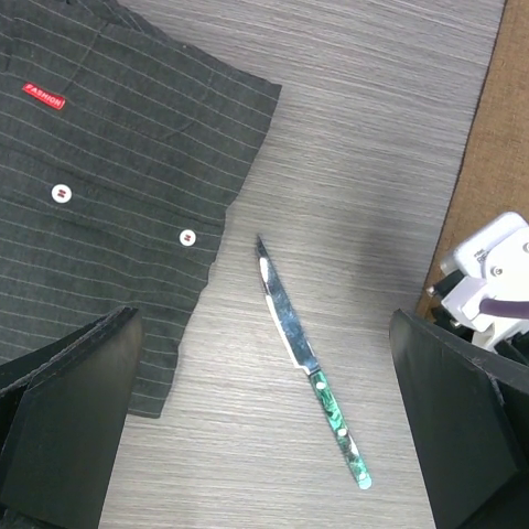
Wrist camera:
(1) How far do the fingertips need to slide left or right to match up with the teal speckled handle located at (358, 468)? Round it. Don't use digits.
Solution: Eight centimetres to the right
(2) Is the tool tip left of the cloth located at (69, 214)? Reply YES or NO.
Solution: NO
(3) In which lateral direction, left or right, does the knife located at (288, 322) sit relative to the gripper?
Solution: Right
